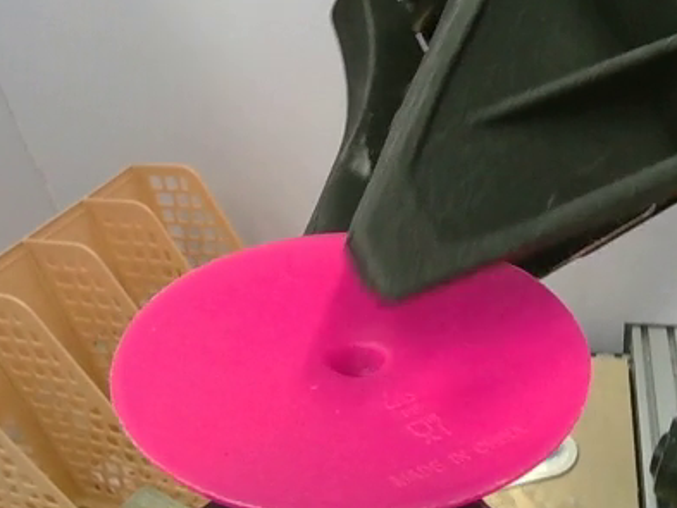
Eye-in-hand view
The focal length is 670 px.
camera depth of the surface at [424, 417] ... 10 cm
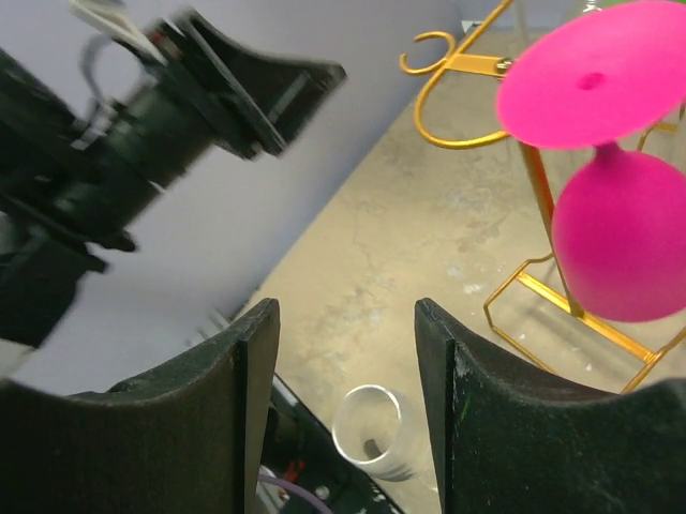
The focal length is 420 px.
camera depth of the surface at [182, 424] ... 6 cm
